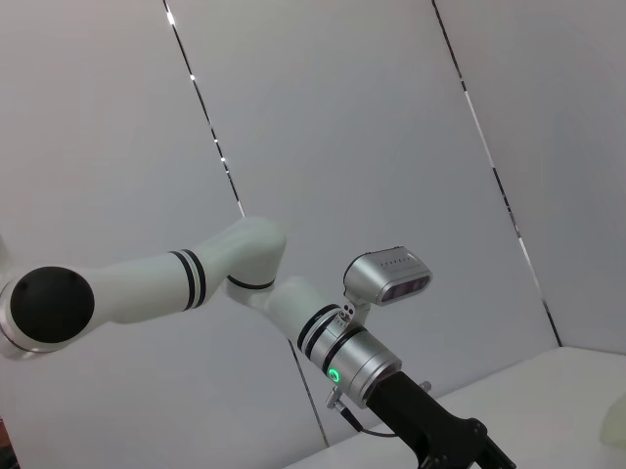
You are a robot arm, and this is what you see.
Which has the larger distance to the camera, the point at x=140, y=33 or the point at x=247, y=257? point at x=140, y=33
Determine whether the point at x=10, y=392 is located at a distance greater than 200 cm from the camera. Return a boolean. false
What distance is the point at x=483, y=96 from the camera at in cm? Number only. 91.1
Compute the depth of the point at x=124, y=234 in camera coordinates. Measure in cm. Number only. 84.8
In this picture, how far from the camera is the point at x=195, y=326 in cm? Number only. 86.0
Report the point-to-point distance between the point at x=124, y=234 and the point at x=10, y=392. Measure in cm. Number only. 26.1
